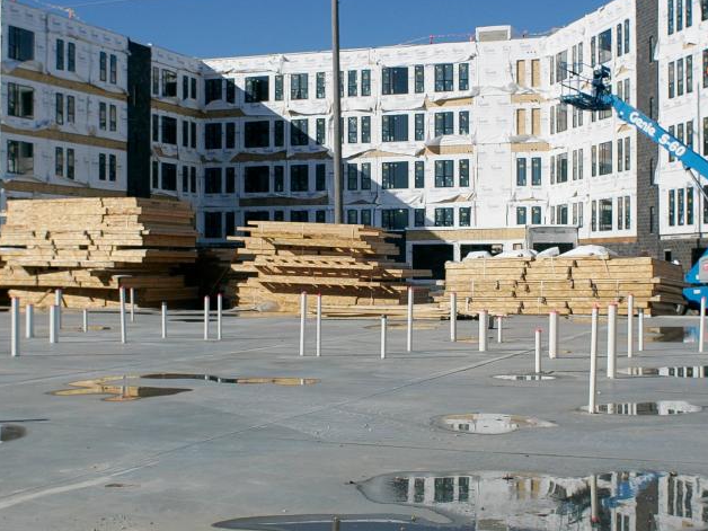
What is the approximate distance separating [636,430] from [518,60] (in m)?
57.4

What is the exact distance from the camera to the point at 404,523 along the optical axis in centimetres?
694

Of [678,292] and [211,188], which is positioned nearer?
[678,292]

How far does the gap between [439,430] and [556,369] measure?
22.1 feet

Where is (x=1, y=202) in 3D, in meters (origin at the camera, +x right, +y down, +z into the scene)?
(-17.31, -3.10, 54.96)

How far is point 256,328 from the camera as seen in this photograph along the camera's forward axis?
28.5 metres

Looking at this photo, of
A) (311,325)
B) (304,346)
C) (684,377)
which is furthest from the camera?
(311,325)

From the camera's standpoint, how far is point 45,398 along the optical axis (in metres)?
13.1

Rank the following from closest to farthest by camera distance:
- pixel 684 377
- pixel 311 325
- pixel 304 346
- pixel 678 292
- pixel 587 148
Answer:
1. pixel 684 377
2. pixel 304 346
3. pixel 311 325
4. pixel 678 292
5. pixel 587 148

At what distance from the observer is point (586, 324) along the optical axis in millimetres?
31868

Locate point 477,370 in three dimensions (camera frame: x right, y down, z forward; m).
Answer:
(1.89, 1.60, 16.80)

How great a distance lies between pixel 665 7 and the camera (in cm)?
5277

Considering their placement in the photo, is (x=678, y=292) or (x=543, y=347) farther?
(x=678, y=292)

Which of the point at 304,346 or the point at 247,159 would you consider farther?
the point at 247,159

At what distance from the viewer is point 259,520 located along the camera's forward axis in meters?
7.02

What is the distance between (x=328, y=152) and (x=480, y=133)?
10.1 m

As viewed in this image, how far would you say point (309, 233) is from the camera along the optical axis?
123 feet

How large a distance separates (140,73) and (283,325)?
129 feet

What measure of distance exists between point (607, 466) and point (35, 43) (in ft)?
174

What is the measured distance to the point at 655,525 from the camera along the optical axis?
22.4 feet

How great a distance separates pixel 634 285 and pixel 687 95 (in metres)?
18.7

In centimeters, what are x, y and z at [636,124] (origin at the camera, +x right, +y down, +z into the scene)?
(976, -487, 3789)

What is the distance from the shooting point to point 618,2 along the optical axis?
57327 mm
